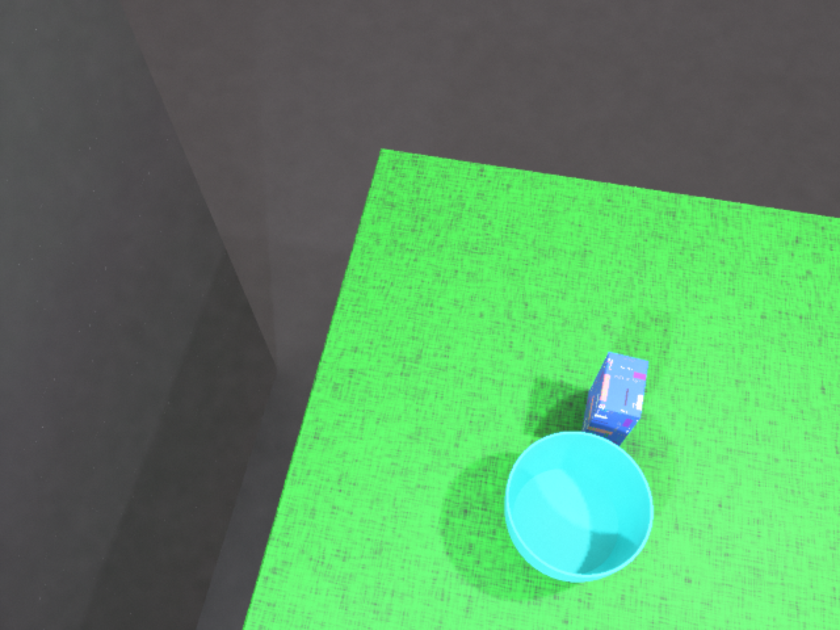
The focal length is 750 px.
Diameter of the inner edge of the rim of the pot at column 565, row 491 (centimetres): 11.0
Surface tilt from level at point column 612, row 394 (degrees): 0
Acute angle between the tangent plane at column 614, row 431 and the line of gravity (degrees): 0
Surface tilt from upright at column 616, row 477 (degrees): 10
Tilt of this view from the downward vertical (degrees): 28
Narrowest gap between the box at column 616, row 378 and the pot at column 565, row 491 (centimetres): 1.8
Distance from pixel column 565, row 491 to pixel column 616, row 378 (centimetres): 11.5
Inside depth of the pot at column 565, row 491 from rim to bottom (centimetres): 6.6
